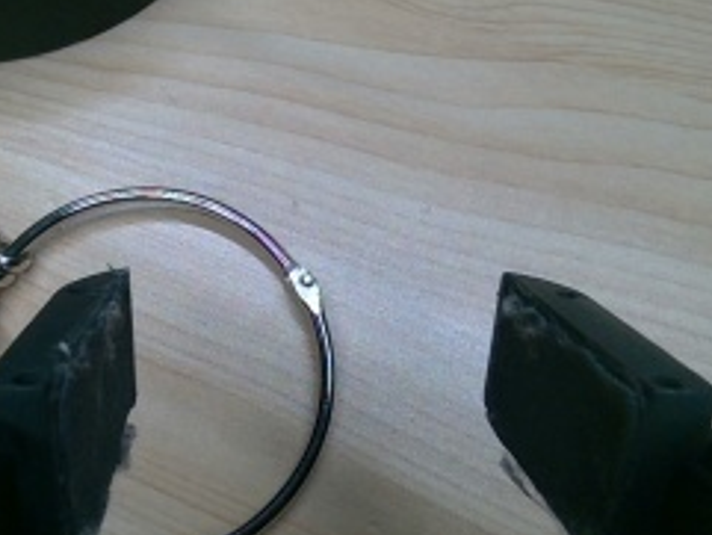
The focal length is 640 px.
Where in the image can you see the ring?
(323, 385)

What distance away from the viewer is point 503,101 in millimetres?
182

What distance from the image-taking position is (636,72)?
19.1cm

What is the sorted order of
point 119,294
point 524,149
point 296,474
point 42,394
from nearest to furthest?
point 42,394 → point 119,294 → point 296,474 → point 524,149

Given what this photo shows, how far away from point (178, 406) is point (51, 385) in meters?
0.076

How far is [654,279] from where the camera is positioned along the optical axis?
165 millimetres

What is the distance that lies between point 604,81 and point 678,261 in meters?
0.054

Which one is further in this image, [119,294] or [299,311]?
[299,311]

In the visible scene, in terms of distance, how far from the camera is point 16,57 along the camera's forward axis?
16.9cm

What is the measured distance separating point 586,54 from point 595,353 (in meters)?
0.136

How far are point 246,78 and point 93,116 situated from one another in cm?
4.3

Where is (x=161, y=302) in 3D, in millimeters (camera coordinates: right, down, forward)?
(-46, 8, 148)

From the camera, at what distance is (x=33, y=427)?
0.063 meters

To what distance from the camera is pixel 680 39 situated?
0.197 metres

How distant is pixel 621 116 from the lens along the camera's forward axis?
7.24 inches

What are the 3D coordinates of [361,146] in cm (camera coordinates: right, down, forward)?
(0.1, -3.2, 17.2)

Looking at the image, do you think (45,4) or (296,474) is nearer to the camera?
(296,474)

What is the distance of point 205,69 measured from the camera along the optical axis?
0.176 meters
